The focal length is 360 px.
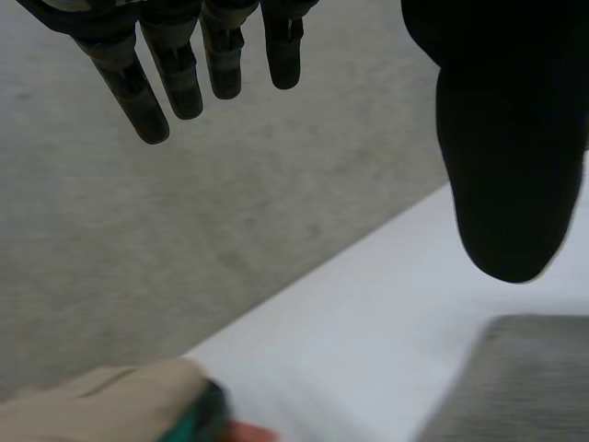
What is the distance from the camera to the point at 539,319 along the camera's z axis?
32.3cm

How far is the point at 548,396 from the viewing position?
0.830 feet

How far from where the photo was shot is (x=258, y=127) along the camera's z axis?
70.1cm

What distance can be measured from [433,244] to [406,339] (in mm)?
241

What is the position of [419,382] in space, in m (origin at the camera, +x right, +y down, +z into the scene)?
(0.109, 0.140, 0.317)

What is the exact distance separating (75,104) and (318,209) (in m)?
0.47

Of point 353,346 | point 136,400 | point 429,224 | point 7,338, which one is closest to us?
point 136,400

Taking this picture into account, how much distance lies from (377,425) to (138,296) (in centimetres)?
46.4

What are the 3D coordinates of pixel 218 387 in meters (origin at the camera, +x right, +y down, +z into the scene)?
(-0.082, 0.175, 0.385)

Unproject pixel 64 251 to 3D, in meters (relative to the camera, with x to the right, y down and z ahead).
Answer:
(-0.366, 0.044, 0.569)

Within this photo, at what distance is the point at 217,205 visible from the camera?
2.194ft

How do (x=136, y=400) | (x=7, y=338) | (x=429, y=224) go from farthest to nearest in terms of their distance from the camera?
(x=429, y=224)
(x=7, y=338)
(x=136, y=400)

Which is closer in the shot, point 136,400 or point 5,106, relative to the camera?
point 136,400

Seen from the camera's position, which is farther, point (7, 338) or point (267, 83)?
point (267, 83)

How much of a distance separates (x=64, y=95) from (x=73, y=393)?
1.578ft

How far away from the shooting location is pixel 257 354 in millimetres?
505

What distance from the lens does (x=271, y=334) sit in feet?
1.79

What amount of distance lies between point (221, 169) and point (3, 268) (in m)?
0.37

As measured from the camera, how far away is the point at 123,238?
604 mm

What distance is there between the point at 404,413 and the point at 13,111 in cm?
66.0

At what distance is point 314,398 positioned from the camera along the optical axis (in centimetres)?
36.1

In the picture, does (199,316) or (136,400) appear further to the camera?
(199,316)

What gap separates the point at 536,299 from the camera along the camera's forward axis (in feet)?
1.14
